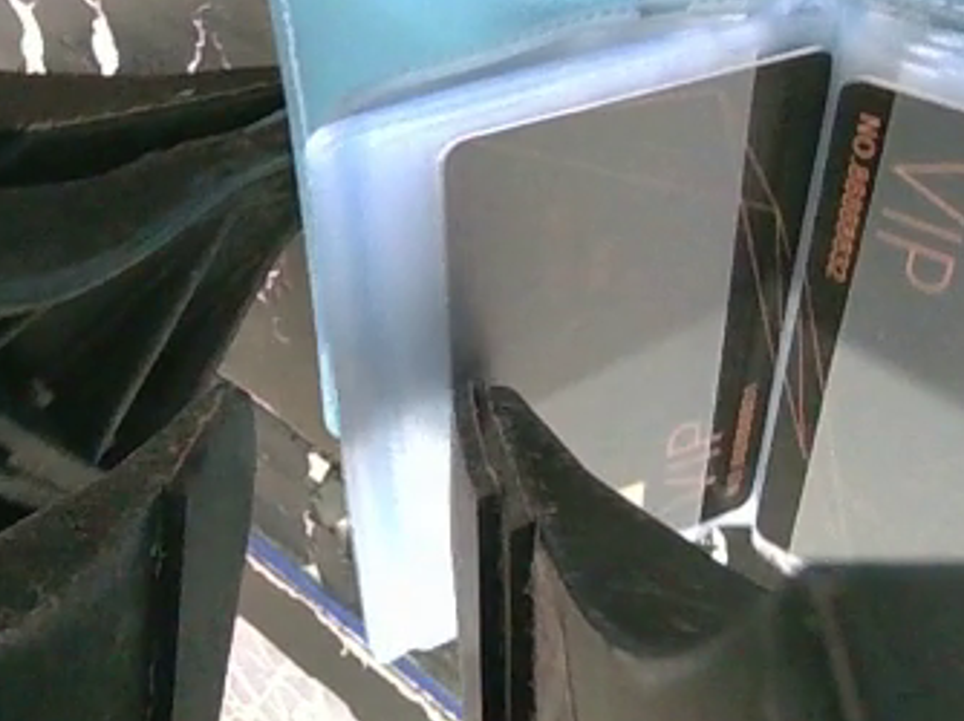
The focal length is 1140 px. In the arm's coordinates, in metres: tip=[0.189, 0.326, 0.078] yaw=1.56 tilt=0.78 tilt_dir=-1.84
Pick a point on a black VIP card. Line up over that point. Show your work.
Black VIP card: at (624, 235)
Spot straight below the gripper: (389, 371)
Gap right in the picture ~ 0.017 m
Gap up in the picture ~ 0.017 m
Picture right, in the arm's axes = (cos(yaw), sin(yaw)) = (cos(1.56), sin(1.56)) = (0.011, 1.000)
Picture up, in the arm's axes = (-sin(yaw), cos(yaw)) = (-1.000, 0.011)
Move = gap right * picture right + gap up * picture up = 0.017 * (0.011, 1.000) + 0.017 * (-1.000, 0.011) = (-0.017, 0.017) m
Target = tip + move = (0.189, 0.326) + (-0.017, 0.017) = (0.172, 0.343) m
Distance to move = sqrt((-0.017)**2 + 0.017**2) = 0.024 m
Already lined up (within 0.02 m)? 0.024 >= 0.02, so no
